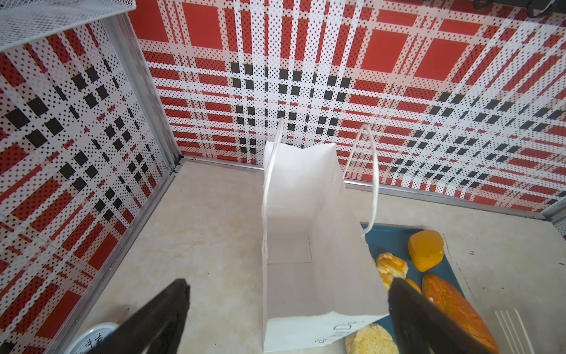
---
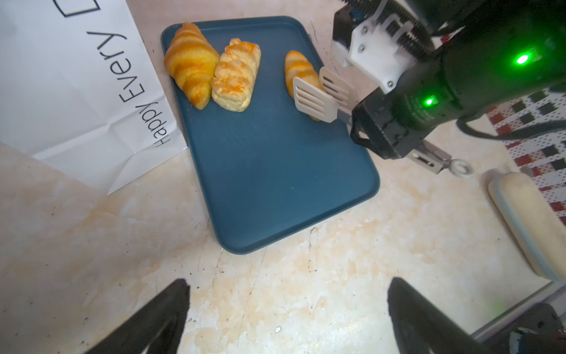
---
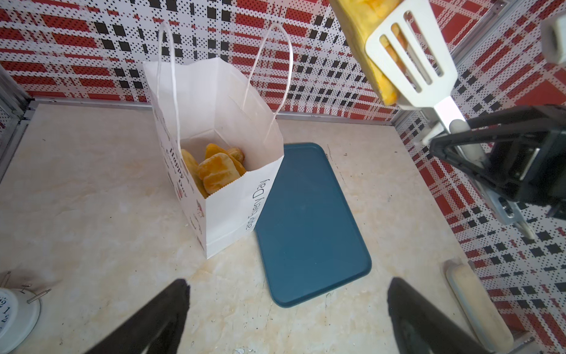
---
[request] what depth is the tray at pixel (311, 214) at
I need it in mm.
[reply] The z-distance from the camera to the tray at pixel (311, 214) is 538 mm.
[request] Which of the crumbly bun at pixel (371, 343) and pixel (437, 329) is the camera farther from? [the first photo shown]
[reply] Between the crumbly bun at pixel (371, 343) and pixel (437, 329), the object deeper in the scene is the crumbly bun at pixel (371, 343).
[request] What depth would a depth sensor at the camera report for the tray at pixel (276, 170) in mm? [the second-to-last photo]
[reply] The camera sees the tray at pixel (276, 170) at a depth of 317 mm.
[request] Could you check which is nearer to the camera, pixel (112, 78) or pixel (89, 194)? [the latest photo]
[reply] Between pixel (112, 78) and pixel (89, 194), the lens is nearest to pixel (89, 194).
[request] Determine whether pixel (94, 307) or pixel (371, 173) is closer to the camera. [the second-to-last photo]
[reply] Of pixel (94, 307) and pixel (371, 173), the lower depth value goes to pixel (94, 307).
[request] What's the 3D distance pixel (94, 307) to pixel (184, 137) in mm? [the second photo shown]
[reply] The distance from pixel (94, 307) to pixel (184, 137) is 212 mm.
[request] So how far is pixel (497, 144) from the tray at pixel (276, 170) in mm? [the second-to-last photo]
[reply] The distance of pixel (497, 144) from the tray at pixel (276, 170) is about 500 mm.
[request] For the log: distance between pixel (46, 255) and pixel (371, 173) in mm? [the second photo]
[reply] The 3D distance between pixel (46, 255) and pixel (371, 173) comes to 437 mm.
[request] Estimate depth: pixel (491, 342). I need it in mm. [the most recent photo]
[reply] From the lens, pixel (491, 342) is about 477 mm away.
